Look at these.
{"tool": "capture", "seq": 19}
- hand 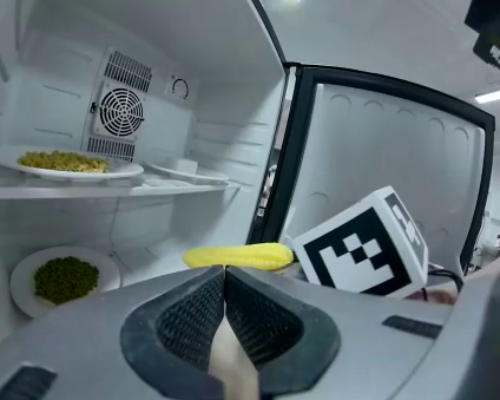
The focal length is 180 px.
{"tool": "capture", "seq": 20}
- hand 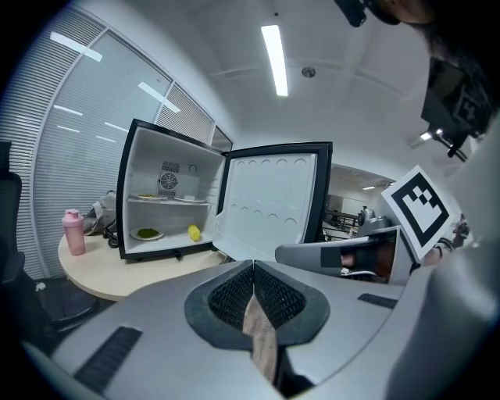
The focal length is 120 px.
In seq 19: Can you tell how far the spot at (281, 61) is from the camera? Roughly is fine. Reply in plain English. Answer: About 261 mm from the camera.
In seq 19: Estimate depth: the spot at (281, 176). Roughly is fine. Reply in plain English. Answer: Around 314 mm.
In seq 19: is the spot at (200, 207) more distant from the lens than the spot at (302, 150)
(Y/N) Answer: Y.
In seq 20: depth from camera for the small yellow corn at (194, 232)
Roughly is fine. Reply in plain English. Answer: Around 476 mm.
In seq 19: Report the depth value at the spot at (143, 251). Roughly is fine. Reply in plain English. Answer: Roughly 300 mm from the viewpoint.
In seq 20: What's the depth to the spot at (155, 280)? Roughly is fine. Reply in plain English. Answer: 266 mm.
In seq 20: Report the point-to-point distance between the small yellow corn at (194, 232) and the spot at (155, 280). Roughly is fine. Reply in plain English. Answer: Approximately 243 mm.
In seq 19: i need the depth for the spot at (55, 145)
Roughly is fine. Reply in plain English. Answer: Estimated at 151 mm.
